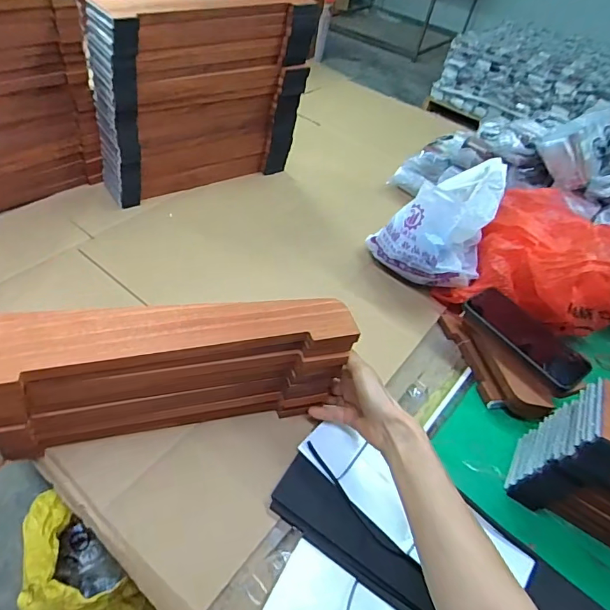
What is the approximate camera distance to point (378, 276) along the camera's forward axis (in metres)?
0.757

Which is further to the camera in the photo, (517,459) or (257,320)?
(517,459)

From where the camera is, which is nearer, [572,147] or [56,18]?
[56,18]

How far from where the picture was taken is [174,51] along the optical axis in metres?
0.633

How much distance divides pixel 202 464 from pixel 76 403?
0.520ft

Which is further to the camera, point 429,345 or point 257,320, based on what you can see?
point 429,345

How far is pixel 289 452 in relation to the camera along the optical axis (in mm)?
528

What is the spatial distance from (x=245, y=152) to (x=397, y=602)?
0.746 m

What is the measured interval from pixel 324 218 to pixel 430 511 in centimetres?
56.3

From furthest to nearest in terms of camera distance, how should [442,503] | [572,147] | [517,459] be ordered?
[572,147]
[517,459]
[442,503]

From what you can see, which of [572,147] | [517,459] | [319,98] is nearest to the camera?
[517,459]

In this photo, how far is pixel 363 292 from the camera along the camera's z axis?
0.741 metres

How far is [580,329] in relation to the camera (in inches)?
27.14

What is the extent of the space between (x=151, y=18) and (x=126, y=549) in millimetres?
631

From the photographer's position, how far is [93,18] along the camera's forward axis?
575mm

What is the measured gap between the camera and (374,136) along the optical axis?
1.130m

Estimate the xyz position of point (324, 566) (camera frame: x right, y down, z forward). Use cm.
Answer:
(1.9, 29.1, 52.2)

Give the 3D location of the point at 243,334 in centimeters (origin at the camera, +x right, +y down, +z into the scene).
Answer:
(-6.2, 3.0, 45.1)

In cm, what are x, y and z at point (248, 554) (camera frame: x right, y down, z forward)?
(-5.8, 24.6, 45.5)

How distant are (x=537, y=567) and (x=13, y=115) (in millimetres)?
891

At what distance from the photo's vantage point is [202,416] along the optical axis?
1.708 feet

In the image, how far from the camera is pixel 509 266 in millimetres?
703

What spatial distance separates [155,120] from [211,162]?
164mm
